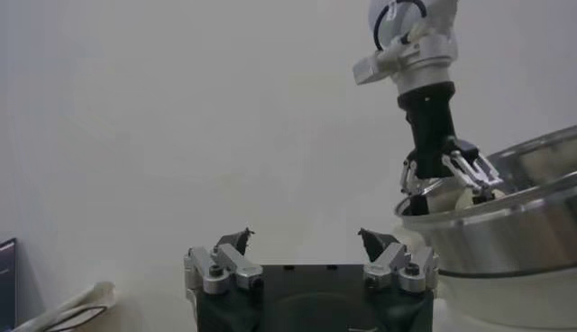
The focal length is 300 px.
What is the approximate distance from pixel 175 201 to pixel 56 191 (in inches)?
11.77

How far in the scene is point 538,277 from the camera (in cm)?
26.4

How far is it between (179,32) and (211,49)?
0.279ft

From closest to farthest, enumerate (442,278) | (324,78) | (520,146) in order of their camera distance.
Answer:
(442,278)
(520,146)
(324,78)

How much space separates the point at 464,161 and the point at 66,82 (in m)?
0.856

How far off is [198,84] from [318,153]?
32.3 cm

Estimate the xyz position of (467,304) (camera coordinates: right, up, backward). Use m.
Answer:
(0.198, -0.152, -0.327)

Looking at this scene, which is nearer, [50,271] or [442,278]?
[442,278]

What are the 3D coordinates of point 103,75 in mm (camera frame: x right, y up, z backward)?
(-448, 220, -704)

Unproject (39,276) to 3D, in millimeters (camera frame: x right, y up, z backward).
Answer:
(-613, -266, -717)

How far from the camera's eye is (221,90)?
68.9 cm

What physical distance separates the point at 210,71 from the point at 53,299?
67.0cm

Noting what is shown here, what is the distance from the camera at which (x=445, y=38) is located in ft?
1.117

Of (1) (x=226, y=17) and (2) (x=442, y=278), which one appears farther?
(1) (x=226, y=17)

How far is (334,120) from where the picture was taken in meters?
0.682

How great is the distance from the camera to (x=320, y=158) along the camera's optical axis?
0.684 m

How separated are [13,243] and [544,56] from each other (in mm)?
1341

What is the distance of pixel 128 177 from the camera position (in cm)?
70.2

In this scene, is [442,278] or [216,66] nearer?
[442,278]

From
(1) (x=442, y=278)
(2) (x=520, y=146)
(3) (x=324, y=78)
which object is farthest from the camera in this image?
(3) (x=324, y=78)

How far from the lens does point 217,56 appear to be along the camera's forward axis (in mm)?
688

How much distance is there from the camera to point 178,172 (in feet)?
2.282

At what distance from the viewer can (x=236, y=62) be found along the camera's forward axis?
2.252 ft
